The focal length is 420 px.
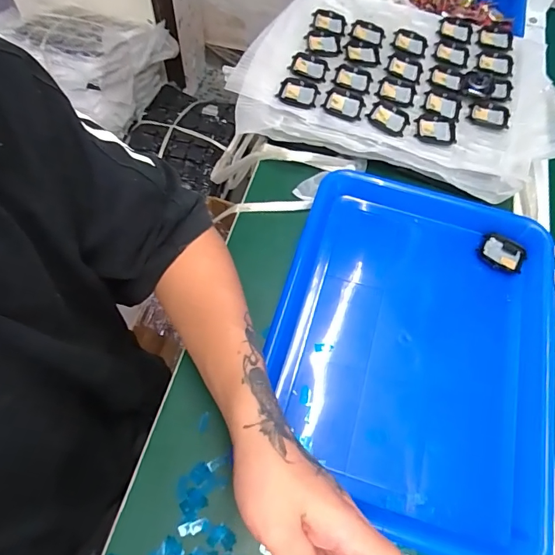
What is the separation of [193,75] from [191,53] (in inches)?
3.75

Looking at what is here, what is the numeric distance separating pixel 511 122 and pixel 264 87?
29.2cm

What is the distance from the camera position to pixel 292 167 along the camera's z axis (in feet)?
1.629

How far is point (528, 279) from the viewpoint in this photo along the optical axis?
0.429 metres

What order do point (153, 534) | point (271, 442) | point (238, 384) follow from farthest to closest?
point (153, 534) > point (238, 384) > point (271, 442)

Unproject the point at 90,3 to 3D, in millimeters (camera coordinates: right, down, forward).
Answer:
(-522, -766, 1175)

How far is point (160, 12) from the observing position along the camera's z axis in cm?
117.6

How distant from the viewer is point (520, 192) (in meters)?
0.451

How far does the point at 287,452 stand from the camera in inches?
10.40

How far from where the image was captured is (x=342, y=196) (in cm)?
46.9

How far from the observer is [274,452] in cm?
26.1

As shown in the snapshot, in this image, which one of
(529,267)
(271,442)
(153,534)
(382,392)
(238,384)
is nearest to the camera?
(271,442)

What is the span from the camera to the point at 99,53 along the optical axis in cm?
102.0

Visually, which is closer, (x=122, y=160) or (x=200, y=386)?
(x=122, y=160)

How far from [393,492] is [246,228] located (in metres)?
0.296

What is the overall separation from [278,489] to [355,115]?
0.401 m

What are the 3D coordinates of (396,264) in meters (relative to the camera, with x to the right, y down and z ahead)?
(0.129, -0.014, 0.456)

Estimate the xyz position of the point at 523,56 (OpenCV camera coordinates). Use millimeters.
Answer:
(314, -282, 537)

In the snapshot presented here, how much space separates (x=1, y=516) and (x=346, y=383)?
278 millimetres

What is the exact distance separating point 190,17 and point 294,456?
1.440m

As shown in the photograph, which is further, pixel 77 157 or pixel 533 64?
pixel 533 64

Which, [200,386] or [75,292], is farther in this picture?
[200,386]

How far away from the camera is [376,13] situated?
1.901 ft
